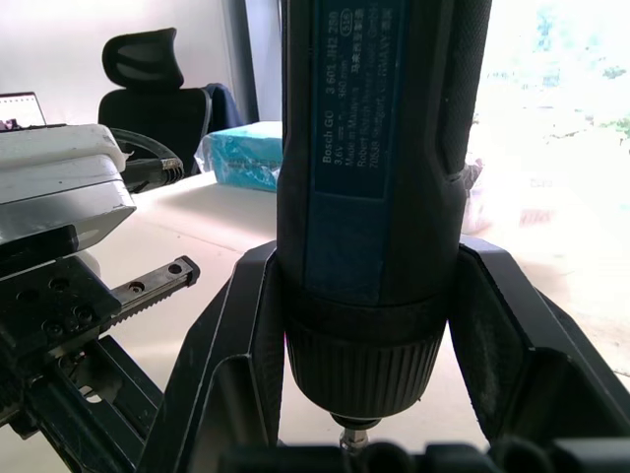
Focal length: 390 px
Assess if the spot at pixel (83, 455) is at a larger distance from the camera than the spot at pixel (345, 140). (yes/no) yes
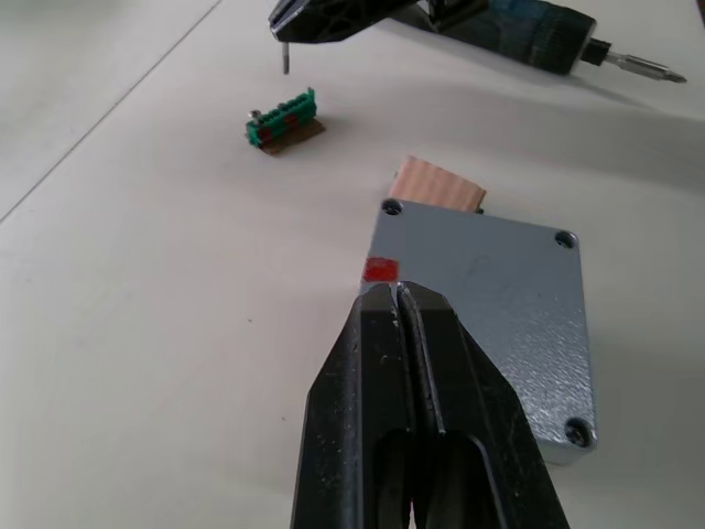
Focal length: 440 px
Assess if the pale counter at (142, 287) is at a larger distance from the camera than the lid at (500, 289). (yes/no) yes
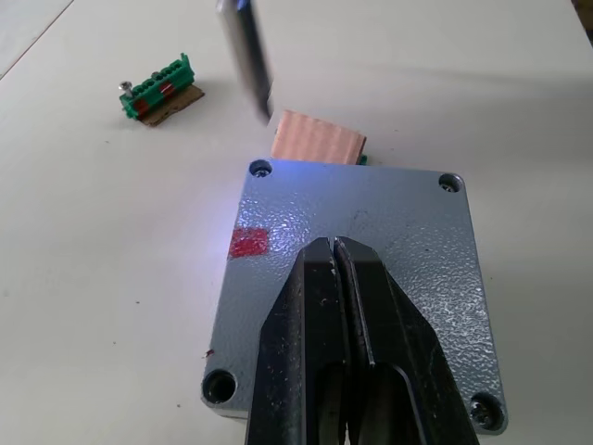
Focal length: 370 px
Assess if the green-and-tan block at (157, 88) is at a larger distance from the camera than the spot at pixel (259, 307). (yes/no) yes
